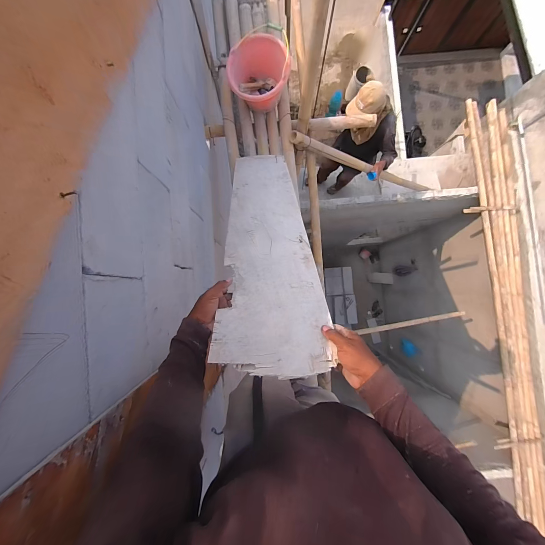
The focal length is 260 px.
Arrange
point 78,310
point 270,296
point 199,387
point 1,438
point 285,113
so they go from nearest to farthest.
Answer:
point 1,438, point 78,310, point 199,387, point 270,296, point 285,113

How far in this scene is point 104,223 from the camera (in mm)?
473

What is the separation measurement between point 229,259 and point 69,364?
0.419m

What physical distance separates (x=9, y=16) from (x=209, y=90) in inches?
55.64

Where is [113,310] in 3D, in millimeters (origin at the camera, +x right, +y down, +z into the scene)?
(-299, 73, 483)

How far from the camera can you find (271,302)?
580 mm

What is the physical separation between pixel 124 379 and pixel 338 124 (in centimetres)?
150.4

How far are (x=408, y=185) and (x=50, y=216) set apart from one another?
282.7 centimetres

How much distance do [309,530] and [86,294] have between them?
0.428 meters

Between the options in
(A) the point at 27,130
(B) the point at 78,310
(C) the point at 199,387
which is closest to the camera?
(A) the point at 27,130

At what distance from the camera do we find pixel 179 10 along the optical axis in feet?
3.299

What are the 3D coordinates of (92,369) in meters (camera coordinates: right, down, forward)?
(-0.288, 0.155, 0.412)

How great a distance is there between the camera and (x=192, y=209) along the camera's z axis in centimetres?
102.8

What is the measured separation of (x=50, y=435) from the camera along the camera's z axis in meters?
0.329

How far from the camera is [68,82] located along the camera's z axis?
39.1 cm

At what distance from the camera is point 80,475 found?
35.1cm

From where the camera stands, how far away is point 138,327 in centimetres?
56.9

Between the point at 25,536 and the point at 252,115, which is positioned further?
the point at 252,115

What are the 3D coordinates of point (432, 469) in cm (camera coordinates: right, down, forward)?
(21.5, 26.5, 34.0)

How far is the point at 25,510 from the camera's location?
27.2 cm

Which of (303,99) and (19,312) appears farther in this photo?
(303,99)

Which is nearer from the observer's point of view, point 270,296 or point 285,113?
point 270,296

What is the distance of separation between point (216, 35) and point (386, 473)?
1.779m
